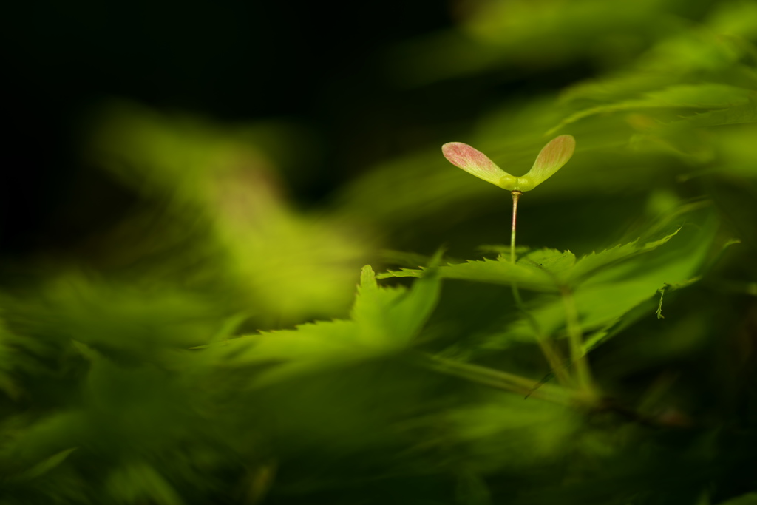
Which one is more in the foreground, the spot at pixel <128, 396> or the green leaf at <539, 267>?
the green leaf at <539, 267>

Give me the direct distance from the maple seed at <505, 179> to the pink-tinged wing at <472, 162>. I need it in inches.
0.3 inches

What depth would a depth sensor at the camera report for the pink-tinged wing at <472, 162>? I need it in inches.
6.8 inches

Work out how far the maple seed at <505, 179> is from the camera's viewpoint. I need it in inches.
6.8 inches

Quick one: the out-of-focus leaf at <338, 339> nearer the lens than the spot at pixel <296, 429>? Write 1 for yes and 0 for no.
1

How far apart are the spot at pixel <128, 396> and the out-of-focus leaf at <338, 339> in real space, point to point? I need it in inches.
2.3 inches

